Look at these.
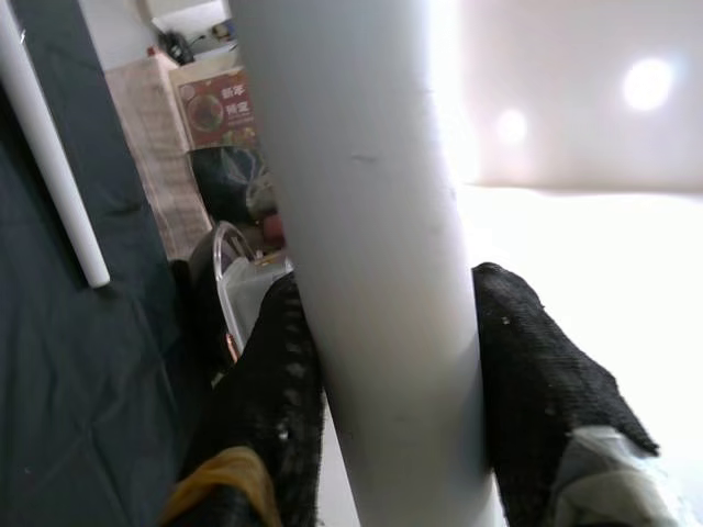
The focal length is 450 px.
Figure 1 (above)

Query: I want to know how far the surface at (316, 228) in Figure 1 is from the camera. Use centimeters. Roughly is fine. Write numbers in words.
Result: six centimetres
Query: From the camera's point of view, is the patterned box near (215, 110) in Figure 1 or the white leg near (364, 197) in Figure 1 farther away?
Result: the patterned box
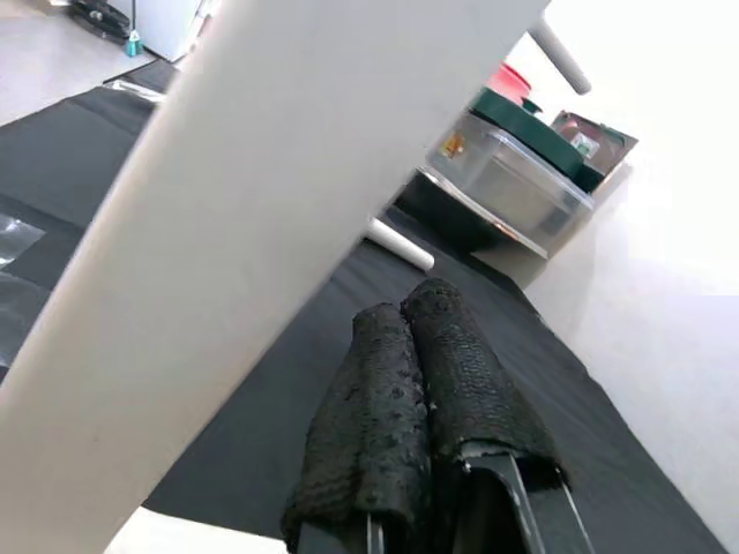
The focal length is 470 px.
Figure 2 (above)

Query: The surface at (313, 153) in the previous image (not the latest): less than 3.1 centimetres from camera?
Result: no
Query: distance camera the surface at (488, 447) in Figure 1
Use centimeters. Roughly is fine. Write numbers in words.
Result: seven centimetres
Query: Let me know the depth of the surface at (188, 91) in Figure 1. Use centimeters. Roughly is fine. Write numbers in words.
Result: one hundred ten centimetres
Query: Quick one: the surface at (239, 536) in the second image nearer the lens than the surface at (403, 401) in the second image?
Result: no
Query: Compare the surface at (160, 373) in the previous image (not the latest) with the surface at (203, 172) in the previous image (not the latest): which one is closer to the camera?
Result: the surface at (160, 373) in the previous image (not the latest)
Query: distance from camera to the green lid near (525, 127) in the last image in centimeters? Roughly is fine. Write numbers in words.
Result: eighty-eight centimetres
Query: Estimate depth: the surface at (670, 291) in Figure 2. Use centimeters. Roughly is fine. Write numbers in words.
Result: seventy-five centimetres
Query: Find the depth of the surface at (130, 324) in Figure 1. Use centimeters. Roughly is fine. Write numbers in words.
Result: sixty-three centimetres
